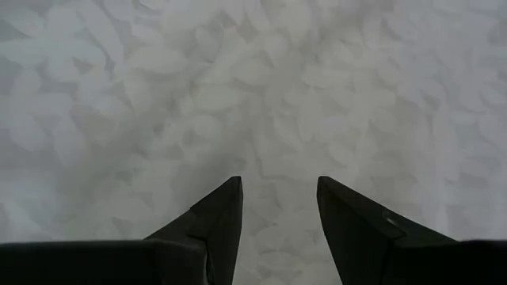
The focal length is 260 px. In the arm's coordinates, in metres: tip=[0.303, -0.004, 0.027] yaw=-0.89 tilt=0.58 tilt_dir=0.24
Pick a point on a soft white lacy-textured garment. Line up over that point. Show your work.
Soft white lacy-textured garment: at (169, 95)
Spot straight below the gripper: (261, 189)
Gap right in the image: about -0.049 m
Gap up in the image: about 0.046 m
Image right, in the arm's axes = (cos(yaw), sin(yaw)) = (cos(-0.89), sin(-0.89)) = (0.629, -0.777)
Image up, in the arm's axes = (-sin(yaw), cos(yaw)) = (0.777, 0.629)
Move = gap right * image right + gap up * image up = -0.049 * (0.629, -0.777) + 0.046 * (0.777, 0.629) = (0.005, 0.067) m
New position = tip + move = (0.303, -0.004) + (0.005, 0.067) = (0.308, 0.063) m
Length of the move = sqrt(0.005^2 + 0.067^2) = 0.067 m
Lined up before moving (within 0.02 m)? 0.067 >= 0.02, so no
